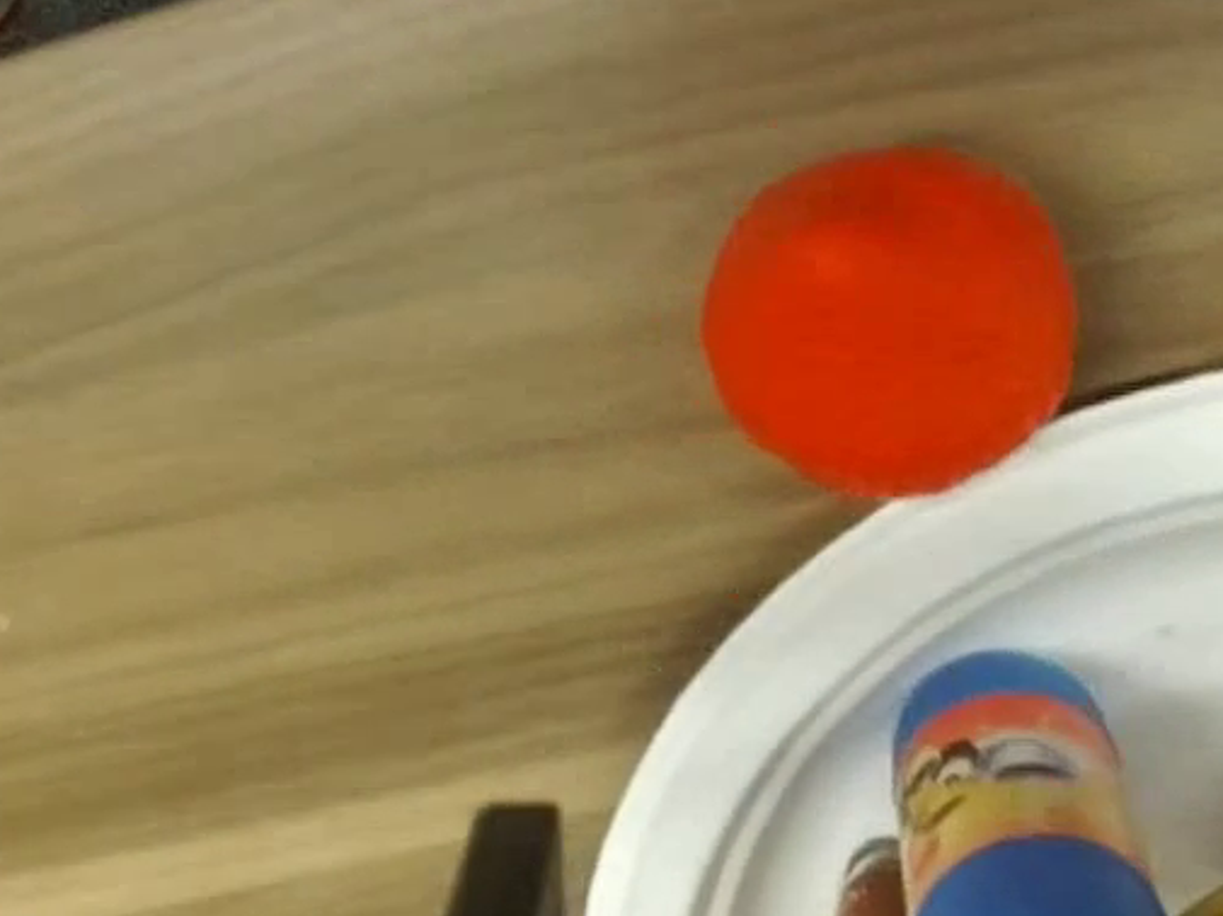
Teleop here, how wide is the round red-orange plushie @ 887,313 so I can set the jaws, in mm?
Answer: Probably around 45 mm.
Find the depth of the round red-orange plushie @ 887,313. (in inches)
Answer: Estimated at 7.9 in.
